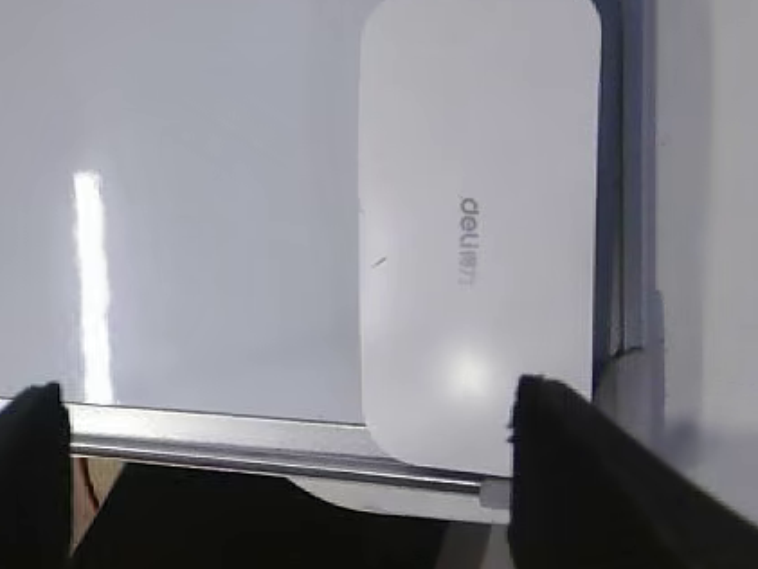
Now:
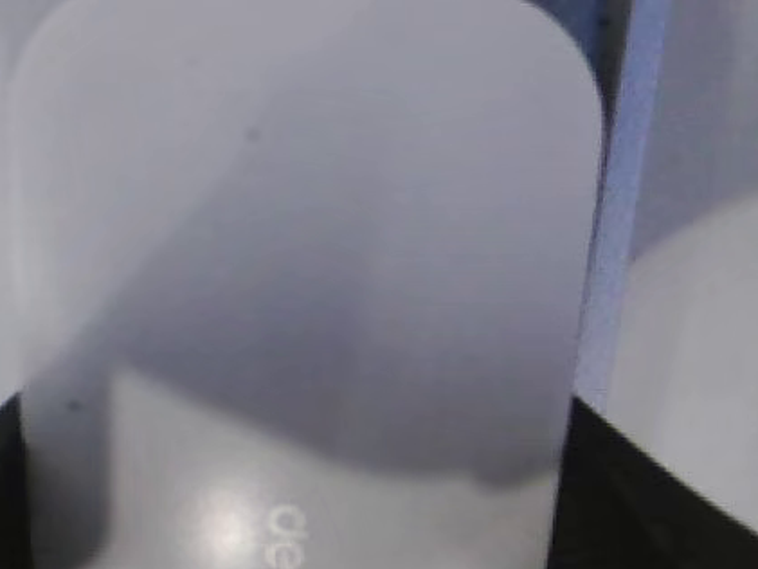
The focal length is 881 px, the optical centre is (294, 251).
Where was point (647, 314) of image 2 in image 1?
[686, 173]
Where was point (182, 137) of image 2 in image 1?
[421, 46]
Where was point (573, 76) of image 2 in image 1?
[583, 6]
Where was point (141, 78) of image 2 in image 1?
[406, 25]
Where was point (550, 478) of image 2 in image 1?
[589, 187]
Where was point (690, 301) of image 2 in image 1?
[711, 163]
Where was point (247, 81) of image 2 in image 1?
[447, 22]
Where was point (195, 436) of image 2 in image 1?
[425, 173]
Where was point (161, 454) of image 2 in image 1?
[411, 182]
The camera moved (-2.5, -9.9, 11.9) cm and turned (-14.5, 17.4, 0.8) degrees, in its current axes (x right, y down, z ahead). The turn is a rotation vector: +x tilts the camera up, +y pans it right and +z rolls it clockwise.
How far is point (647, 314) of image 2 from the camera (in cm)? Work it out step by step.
Same point in image 1: (686, 173)
Lens distortion: small
Corrected for the turn = (686, 173) rotated by (14.5, -17.4, -0.8) degrees = (404, -51)
Parallax in y = -51 − 314 = -365 px
Pixels from centre = -51 − 251 = -302 px
Depth = (focal length × move down − pixels from centre × move ahead) / parallax = (881 × (-9.9) − (-302) × 11.9) / (-365) = (-8721.9 − (-3593.8)) / (-365) = -5128.1 / (-365) = 14.0 cm
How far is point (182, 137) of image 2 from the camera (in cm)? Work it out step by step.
Same point in image 1: (421, 46)
Lens distortion: small
Corrected for the turn = (421, 46) rotated by (14.5, -17.4, -0.8) degrees = (144, -212)
Parallax in y = -212 − 137 = -349 px
Pixels from centre = -212 − 251 = -463 px
Depth = (focal length × move down − pixels from centre × move ahead) / parallax = (881 × (-9.9) − (-463) × 11.9) / (-349) = (-8721.9 − (-5509.7)) / (-349) = -3212.2 / (-349) = 9.2 cm
